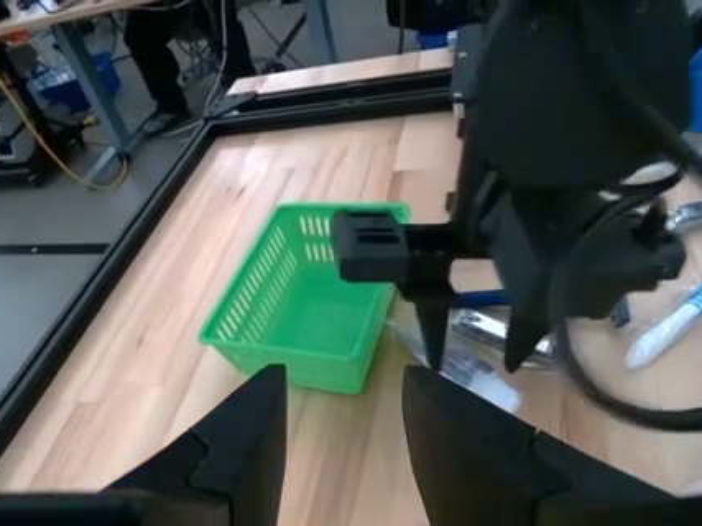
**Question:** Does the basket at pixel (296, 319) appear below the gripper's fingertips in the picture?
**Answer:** no

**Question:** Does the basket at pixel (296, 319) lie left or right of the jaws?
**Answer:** left

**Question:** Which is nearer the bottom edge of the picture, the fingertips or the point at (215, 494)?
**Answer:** the point at (215, 494)

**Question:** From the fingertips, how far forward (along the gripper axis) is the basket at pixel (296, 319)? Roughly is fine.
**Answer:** ~12 inches

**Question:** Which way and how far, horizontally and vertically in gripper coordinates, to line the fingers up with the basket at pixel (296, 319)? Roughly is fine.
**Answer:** 1 inch to the left, 4 inches down

